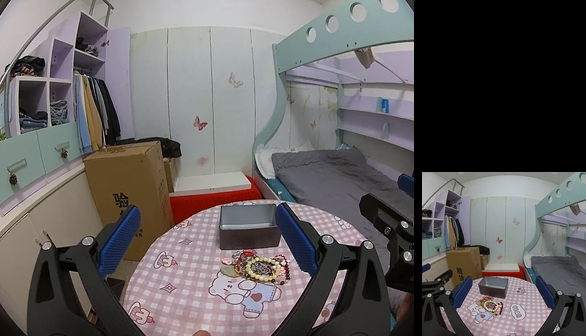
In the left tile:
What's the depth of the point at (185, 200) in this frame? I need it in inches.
around 50.9 in
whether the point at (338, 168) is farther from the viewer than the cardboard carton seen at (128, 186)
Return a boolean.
true
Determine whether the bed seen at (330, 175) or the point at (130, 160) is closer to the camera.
the point at (130, 160)
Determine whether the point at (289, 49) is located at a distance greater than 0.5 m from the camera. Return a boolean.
true
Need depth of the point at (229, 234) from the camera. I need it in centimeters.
around 33.9 cm
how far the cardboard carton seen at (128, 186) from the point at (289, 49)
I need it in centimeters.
around 153.0 cm
